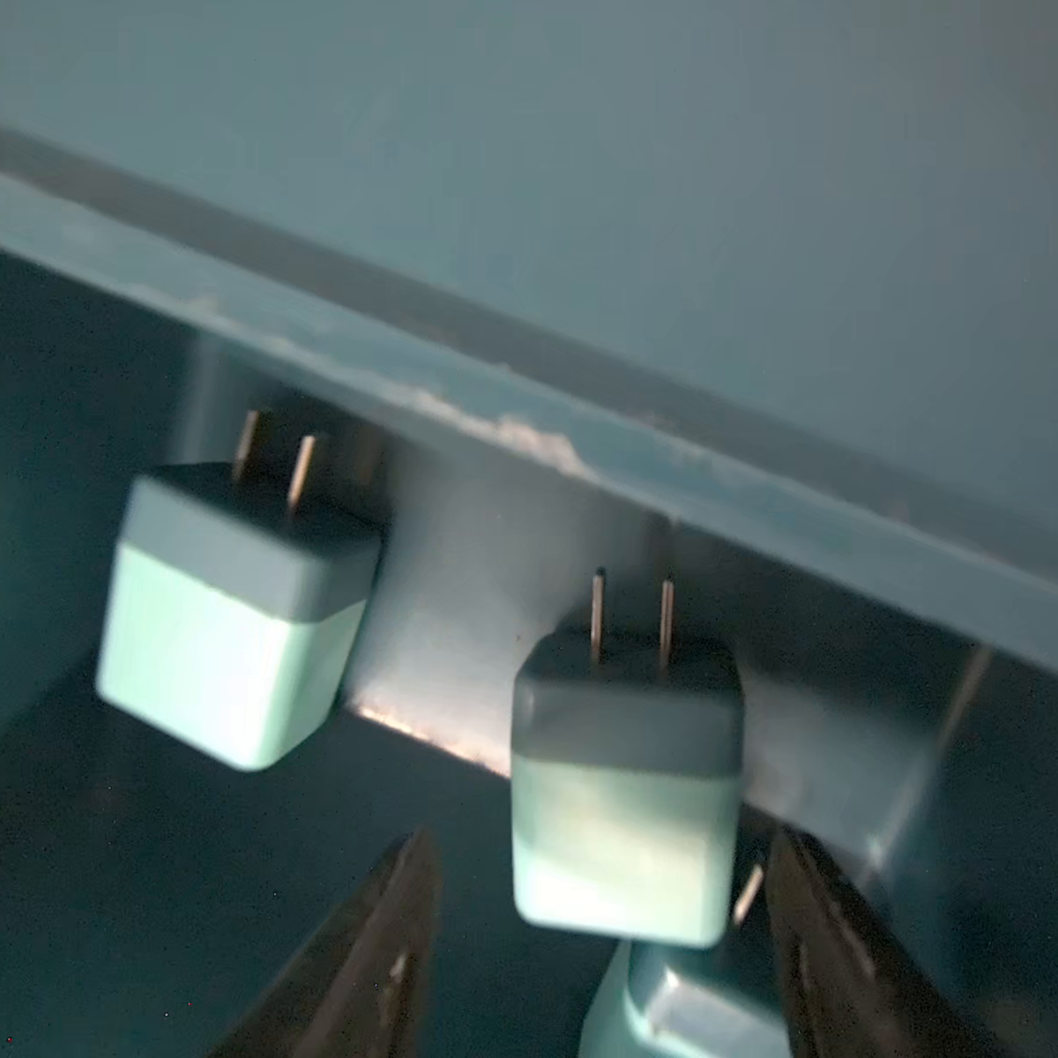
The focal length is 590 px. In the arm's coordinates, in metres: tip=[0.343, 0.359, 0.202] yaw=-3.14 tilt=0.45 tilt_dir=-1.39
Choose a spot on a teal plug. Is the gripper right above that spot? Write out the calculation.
Teal plug: at (622, 787)
Where the gripper would land: (612, 850)
Error right in the picture ~ 0.002 m
Error up in the picture ~ 0.011 m
Picture right, in the arm's axes = (cos(yaw), sin(yaw)) = (cos(-3.14), sin(-3.14)) = (-1.000, -0.002)
Picture up, in the arm's axes = (-sin(yaw), cos(yaw)) = (0.002, -1.000)
Move = error right * picture right + error up * picture up = 0.002 * (-1.000, -0.002) + 0.011 * (0.002, -1.000) = (-0.002, -0.011) m
Goal = tip + move = (0.343, 0.359) + (-0.002, -0.011) = (0.341, 0.348) m
Distance to move = sqrt((-0.002)**2 + (-0.011)**2) = 0.011 m
Lined up (within 0.02 m)? 0.011 < 0.02, so yes
